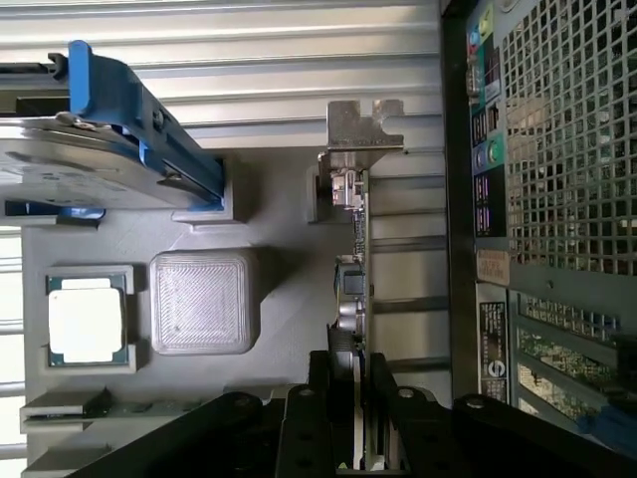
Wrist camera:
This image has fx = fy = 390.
[request] Guess how far the narrow memory stick at [149, 409] is from the lens. In centimetres, please.
[reply] 23.3
[request] Give me the direct distance from the narrow memory stick at [149, 409] to the spot at [159, 334]. In centimetres, please.
[reply] 15.8
[request] Work out how far the processor chip at [86, 319] is from the spot at [34, 323]. In centimetres, please.
[reply] 4.4
[request] State how much farther from the camera the spot at [248, 177] is than the spot at [554, 85]. In centimetres, please.
[reply] 9.1
[request] The spot at [91, 345] farther than the spot at [620, 18] by? In centimetres, please.
[reply] 10.6
[request] In this picture, how far from the camera is the processor chip at [86, 319]? In centimetres, please.
[reply] 22.8
